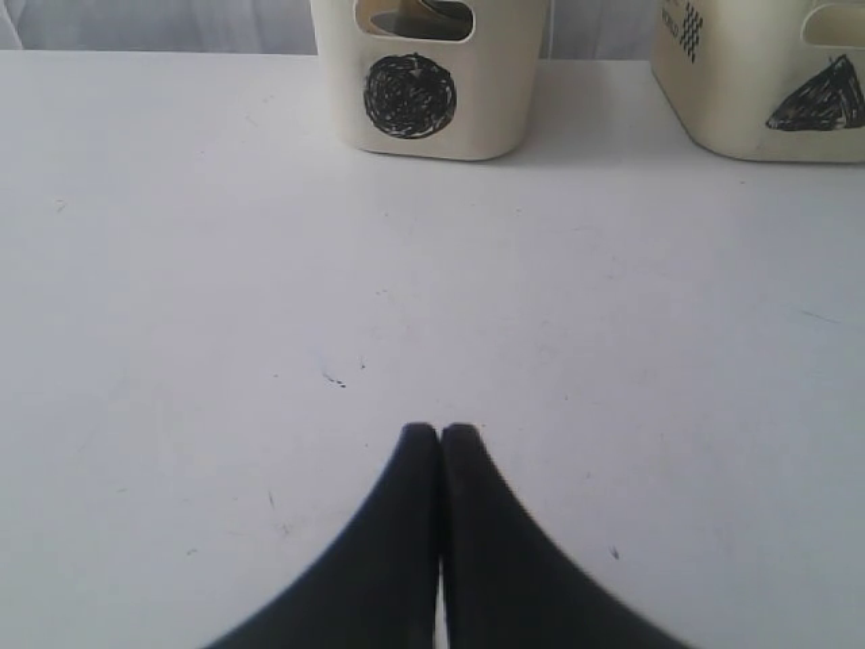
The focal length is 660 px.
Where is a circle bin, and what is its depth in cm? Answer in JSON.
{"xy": [430, 77], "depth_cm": 45.2}
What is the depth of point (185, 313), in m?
0.37
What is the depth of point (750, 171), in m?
0.50
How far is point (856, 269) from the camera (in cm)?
41.3
